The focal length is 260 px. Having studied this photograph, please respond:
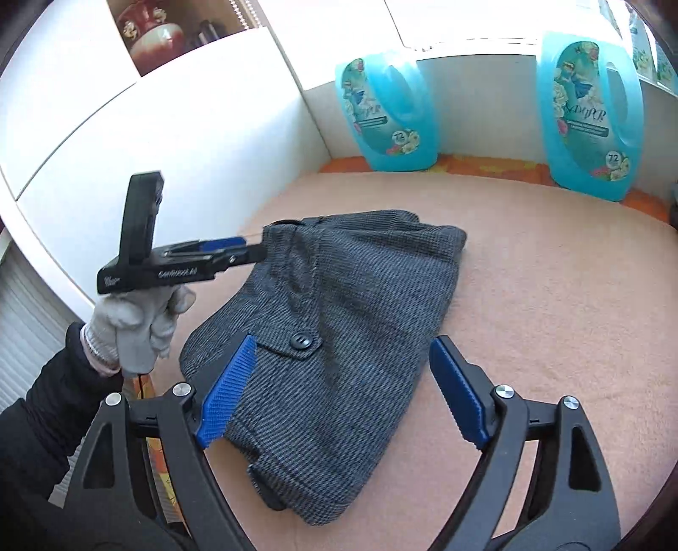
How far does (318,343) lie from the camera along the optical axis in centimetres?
20.0

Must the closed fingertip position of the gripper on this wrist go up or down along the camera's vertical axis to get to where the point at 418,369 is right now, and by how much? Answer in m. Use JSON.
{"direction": "down", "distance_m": 0.032}

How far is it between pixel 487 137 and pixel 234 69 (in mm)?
495

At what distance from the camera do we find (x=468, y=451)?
0.124m

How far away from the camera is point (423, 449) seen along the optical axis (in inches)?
5.42

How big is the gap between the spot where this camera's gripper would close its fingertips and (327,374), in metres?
0.063

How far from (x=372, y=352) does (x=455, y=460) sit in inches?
3.94

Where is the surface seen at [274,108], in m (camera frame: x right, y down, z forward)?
(-0.141, -0.346, 0.480)

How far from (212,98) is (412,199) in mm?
415

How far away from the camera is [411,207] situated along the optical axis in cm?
33.7

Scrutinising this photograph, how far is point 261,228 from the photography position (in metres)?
0.467

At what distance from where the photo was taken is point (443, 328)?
7.82 inches

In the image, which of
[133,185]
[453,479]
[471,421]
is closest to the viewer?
[471,421]

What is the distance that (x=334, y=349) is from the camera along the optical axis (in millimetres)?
189

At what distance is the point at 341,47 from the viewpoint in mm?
520

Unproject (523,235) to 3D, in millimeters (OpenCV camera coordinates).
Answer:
(196, -35, 229)

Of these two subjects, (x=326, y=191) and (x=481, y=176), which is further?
(x=326, y=191)

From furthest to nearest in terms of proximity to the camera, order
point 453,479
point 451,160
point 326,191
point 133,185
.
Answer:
1. point 326,191
2. point 451,160
3. point 133,185
4. point 453,479

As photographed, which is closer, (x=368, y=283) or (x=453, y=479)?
(x=453, y=479)

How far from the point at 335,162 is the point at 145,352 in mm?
550

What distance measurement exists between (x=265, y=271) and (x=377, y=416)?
188mm

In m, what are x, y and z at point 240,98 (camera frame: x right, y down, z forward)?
(-0.201, -0.342, 0.418)

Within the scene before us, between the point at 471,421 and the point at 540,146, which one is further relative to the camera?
the point at 540,146

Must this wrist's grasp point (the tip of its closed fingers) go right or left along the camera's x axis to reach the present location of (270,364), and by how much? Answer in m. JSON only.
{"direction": "left", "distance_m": 0.054}

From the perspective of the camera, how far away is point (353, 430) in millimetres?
136

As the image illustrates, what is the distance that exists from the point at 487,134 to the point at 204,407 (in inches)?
18.72

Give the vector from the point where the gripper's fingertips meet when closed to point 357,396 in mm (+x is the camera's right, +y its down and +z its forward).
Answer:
(10, 45, 24)
